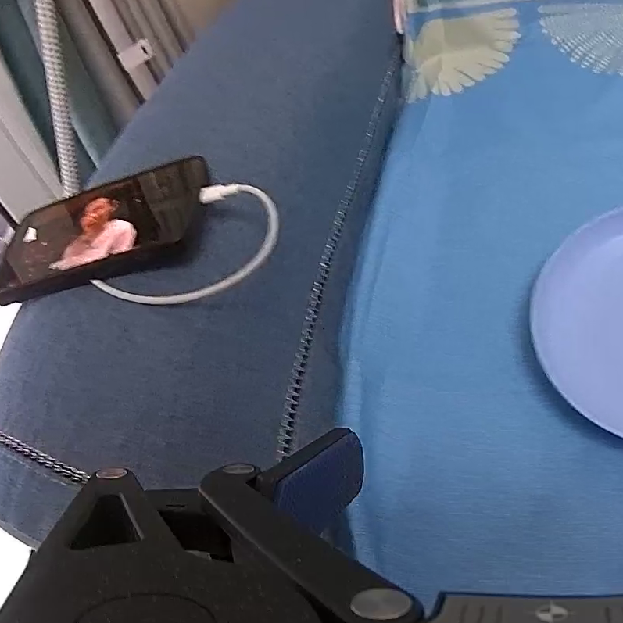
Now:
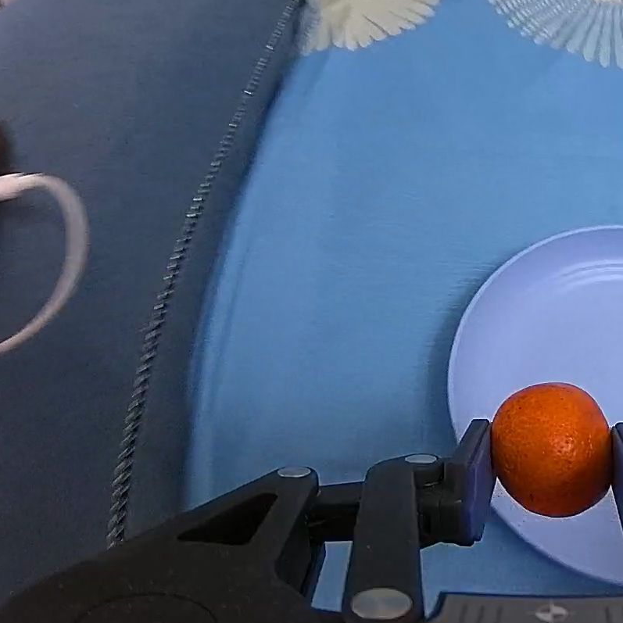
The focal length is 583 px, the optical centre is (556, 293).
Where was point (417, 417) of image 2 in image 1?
[513, 357]
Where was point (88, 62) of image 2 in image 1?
[250, 117]
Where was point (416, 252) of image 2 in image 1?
[509, 237]
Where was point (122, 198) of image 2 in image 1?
[288, 207]
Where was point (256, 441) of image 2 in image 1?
[392, 373]
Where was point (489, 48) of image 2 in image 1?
[556, 81]
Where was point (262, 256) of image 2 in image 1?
[393, 250]
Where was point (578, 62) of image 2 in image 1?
out of view
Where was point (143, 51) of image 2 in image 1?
[289, 108]
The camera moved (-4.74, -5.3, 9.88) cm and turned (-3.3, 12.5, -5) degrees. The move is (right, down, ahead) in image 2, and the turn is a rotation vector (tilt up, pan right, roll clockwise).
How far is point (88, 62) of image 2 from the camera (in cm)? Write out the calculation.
Same point in image 1: (250, 117)
Lens distortion: too large to triangulate
Depth ≈ 20.2 cm
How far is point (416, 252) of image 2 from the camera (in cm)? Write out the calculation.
Same point in image 1: (509, 237)
Lens distortion: small
With the camera's turn undone = (509, 237) rotated by (3.3, -12.5, 5) degrees = (383, 190)
Disparity in y = 190 - 252 = -62 px
Pixels from centre = 190 - 293 = -103 px
Depth = (focal length · move down - pixels from centre · move ahead) / disparity = (583 · (-5.3) - (-103) · 9.88) / (-62) = (-3089.9 - (-1017.64)) / (-62) = -2072.26 / (-62) = 33.4 cm
